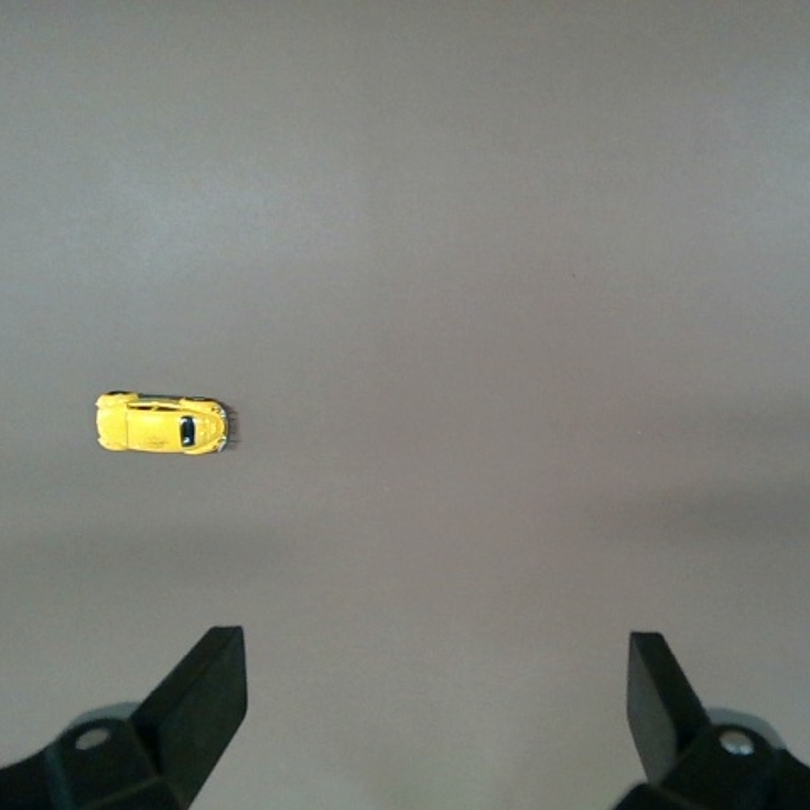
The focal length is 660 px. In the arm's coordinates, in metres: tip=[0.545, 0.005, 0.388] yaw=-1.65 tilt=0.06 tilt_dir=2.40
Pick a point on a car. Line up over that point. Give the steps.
Car: pixel (161, 424)
Going straight down, the gripper lands at: (484, 403)
Offset right in the picture ~ -0.261 m
Offset up in the picture ~ -0.011 m
Picture right, in the arm's axes = (cos(yaw), sin(yaw)) = (cos(-1.65), sin(-1.65)) = (-0.079, -0.997)
Picture up, in the arm's axes = (-sin(yaw), cos(yaw)) = (0.997, -0.079)
Move = offset right * picture right + offset up * picture up = -0.261 * (-0.079, -0.997) + (-0.011) * (0.997, -0.079) = (0.010, 0.261) m
Target = tip + move = (0.545, 0.005) + (0.010, 0.261) = (0.555, 0.266) m
Length of the move = sqrt(0.010**2 + 0.261**2) = 0.261 m
Lined up to begin with (within 0.02 m)? 0.261 >= 0.02, so no
